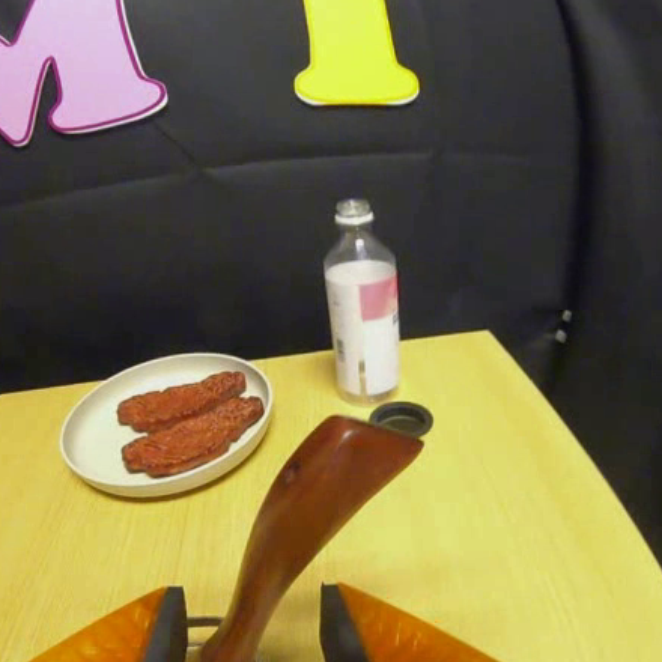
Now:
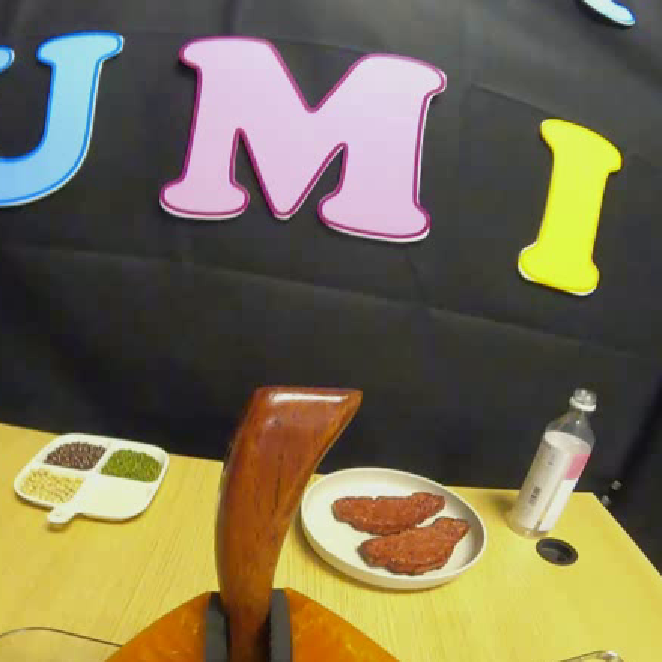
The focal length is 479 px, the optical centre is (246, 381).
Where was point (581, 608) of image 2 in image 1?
[420, 501]
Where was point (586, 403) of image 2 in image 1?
[355, 216]
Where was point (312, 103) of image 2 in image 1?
[10, 37]
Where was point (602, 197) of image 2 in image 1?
[384, 0]
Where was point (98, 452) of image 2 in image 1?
out of view
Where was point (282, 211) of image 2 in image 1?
[18, 139]
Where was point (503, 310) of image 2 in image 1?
[299, 145]
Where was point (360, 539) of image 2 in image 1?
[127, 442]
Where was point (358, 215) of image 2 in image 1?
[91, 112]
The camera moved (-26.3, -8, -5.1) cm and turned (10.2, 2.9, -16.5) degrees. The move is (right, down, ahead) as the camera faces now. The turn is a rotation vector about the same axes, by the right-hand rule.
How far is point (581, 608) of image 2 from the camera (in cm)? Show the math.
Same point in image 1: (420, 501)
Lens distortion: too large to triangulate
Depth by eye ~ 33.2 cm
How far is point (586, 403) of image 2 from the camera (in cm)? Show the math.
Same point in image 1: (355, 216)
Lens distortion: too large to triangulate
Depth by eye ~ 41.5 cm
